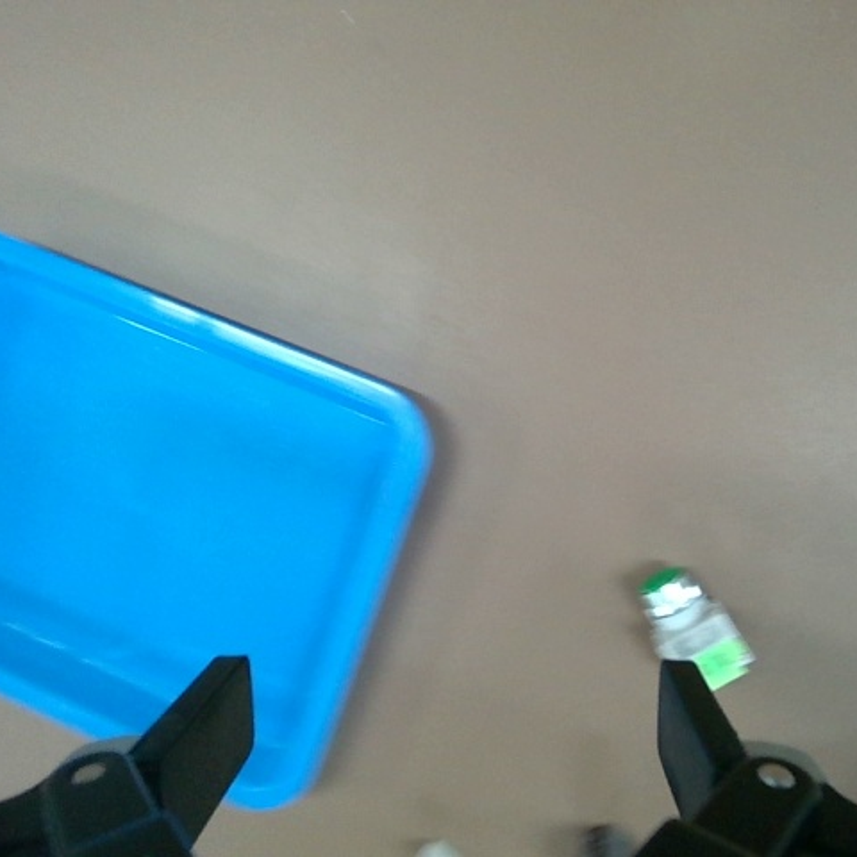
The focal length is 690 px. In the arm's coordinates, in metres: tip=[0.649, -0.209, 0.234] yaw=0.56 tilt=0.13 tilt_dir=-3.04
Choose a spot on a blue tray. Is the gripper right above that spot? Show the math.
Blue tray: pixel (161, 490)
Where the gripper would land: (531, 531)
Error right in the image ~ -0.229 m
Error up in the image ~ 0.025 m
Image right, in the arm's axes = (cos(yaw), sin(yaw)) = (cos(0.56), sin(0.56)) = (0.847, 0.531)
Image up, in the arm's axes = (-sin(yaw), cos(yaw)) = (-0.531, 0.847)
Move = error right * image right + error up * image up = -0.229 * (0.847, 0.531) + 0.025 * (-0.531, 0.847) = (-0.207, -0.100) m
New position = tip + move = (0.649, -0.209) + (-0.207, -0.100) = (0.442, -0.309) m
Distance to move = sqrt((-0.207)**2 + (-0.100)**2) = 0.230 m
Lined up (within 0.02 m)? 0.230 >= 0.02, so no
